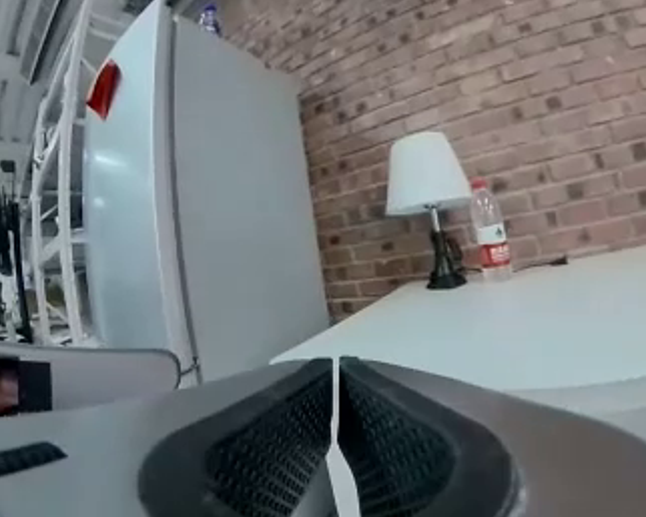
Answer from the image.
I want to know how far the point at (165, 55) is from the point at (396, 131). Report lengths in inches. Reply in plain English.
The distance separating the point at (165, 55) and the point at (396, 131) is roughly 26 in.
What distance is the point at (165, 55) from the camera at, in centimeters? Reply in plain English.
The depth of the point at (165, 55) is 54 cm.
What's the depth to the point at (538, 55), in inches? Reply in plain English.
From where the picture was taken, the point at (538, 55) is about 23 in away.
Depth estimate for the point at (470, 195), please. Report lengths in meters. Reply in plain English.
The point at (470, 195) appears at a camera distance of 0.62 m.
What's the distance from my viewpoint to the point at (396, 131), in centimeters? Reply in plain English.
The point at (396, 131) is at a depth of 86 cm.
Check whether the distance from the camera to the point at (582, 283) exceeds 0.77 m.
Nope
